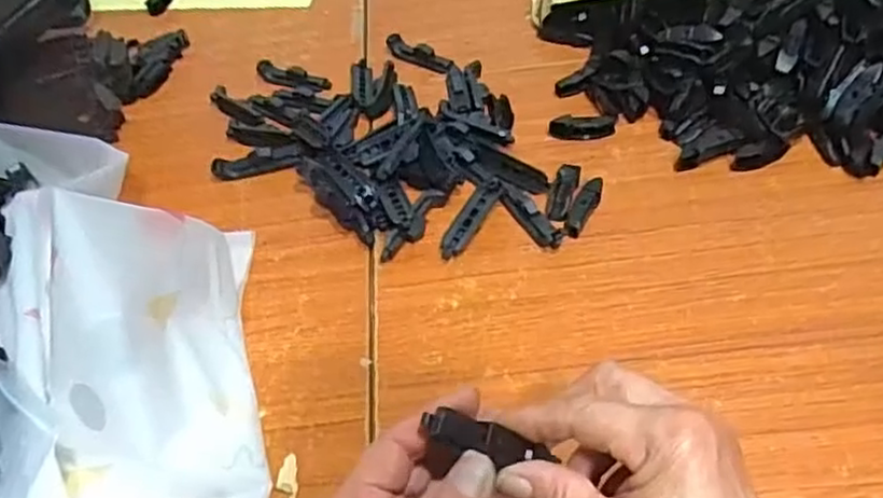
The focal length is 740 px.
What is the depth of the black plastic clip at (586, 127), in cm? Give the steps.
Edges: (548, 128), (615, 128)
Physical size ~ 5.5 cm
Size in the image = 615 - 548 = 67 px
Depth = focal length * physical size / size in the image = 740 * 5.5 / 67 = 60.7 cm
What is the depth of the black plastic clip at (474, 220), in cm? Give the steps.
Edges: (496, 180), (443, 259)
Physical size ~ 7.0 cm
Size in the image = sqrt((496 - 443)**2 + (259 - 180)**2) = 95 px
Depth = focal length * physical size / size in the image = 740 * 7.0 / 95 = 54.5 cm
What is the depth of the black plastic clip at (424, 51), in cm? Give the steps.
Edges: (386, 39), (454, 65)
Physical size ~ 6.9 cm
Size in the image = sqrt((454 - 386)**2 + (65 - 39)**2) = 73 px
Depth = focal length * physical size / size in the image = 740 * 6.9 / 73 = 69.9 cm
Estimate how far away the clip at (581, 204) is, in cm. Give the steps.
Edges: (602, 178), (567, 234)
Physical size ~ 4.9 cm
Size in the image = sqrt((602 - 567)**2 + (234 - 178)**2) = 66 px
Depth = focal length * physical size / size in the image = 740 * 4.9 / 66 = 54.9 cm
